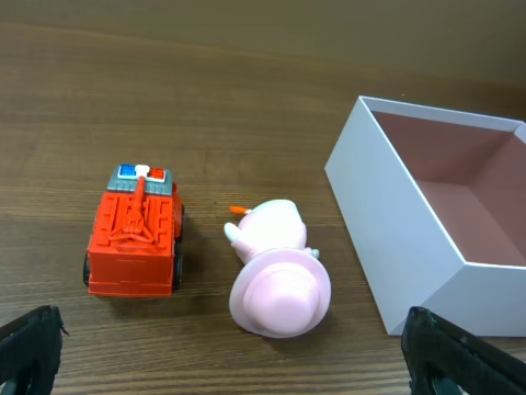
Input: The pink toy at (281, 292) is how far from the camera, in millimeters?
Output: The pink toy at (281, 292) sits about 214 millimeters away.
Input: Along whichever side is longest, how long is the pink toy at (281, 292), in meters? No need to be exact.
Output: I make the pink toy at (281, 292) about 0.10 meters.
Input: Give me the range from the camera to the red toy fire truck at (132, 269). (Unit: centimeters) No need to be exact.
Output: Looks like 20 centimeters.
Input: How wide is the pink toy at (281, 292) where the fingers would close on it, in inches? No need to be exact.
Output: The pink toy at (281, 292): about 2 inches.
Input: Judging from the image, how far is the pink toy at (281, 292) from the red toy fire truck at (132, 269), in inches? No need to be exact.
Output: 3 inches or so.
